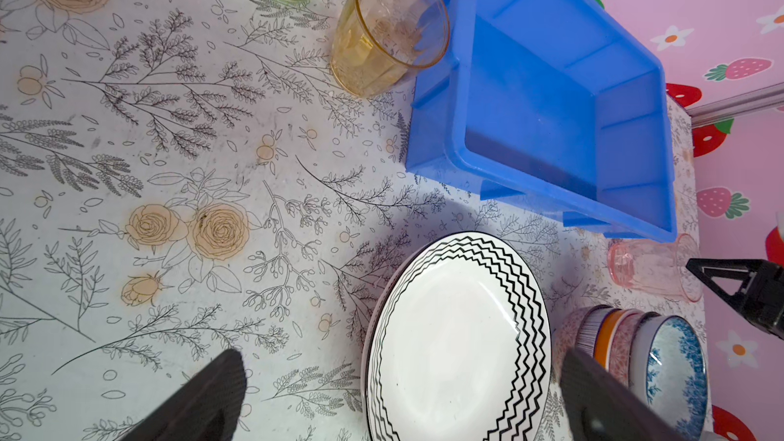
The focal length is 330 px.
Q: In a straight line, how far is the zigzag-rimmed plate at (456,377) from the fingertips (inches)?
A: 10.1
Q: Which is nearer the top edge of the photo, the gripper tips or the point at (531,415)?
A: the gripper tips
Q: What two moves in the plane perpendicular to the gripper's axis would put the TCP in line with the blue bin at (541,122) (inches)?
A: right by 7.6 and down by 2.0
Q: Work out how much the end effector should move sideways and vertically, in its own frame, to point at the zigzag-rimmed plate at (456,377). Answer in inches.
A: right by 2.0 and down by 8.3
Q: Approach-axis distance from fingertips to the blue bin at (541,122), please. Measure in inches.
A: 14.8
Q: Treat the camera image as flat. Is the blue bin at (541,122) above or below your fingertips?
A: above
